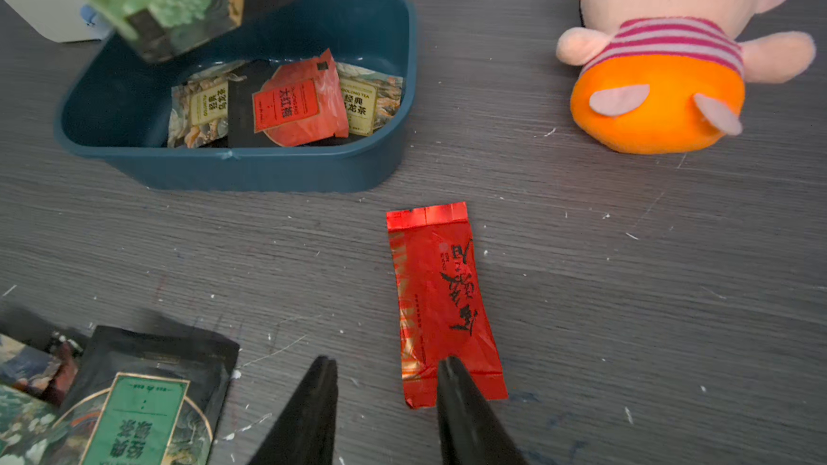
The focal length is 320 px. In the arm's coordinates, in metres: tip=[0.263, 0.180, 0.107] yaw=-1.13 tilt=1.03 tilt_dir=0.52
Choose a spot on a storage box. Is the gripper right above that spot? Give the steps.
Storage box: at (258, 172)
Going straight down, the gripper lands at: (416, 385)
Gap right in the image ≈ -0.095 m
Gap up in the image ≈ 0.108 m
Image right, in the arm's axes = (cos(yaw), sin(yaw)) = (cos(-1.13), sin(-1.13)) = (0.427, -0.904)
Image up, in the arm's axes = (-sin(yaw), cos(yaw)) = (0.904, 0.427)
Move = gap right × image right + gap up × image up = -0.095 × (0.427, -0.904) + 0.108 × (0.904, 0.427) = (0.057, 0.132) m
Goal = tip + move = (0.263, 0.180) + (0.057, 0.132) = (0.320, 0.312) m
Distance to move = √(0.057² + 0.132²) = 0.144 m
Lined up (within 0.02 m)? 0.144 ≥ 0.02, so no
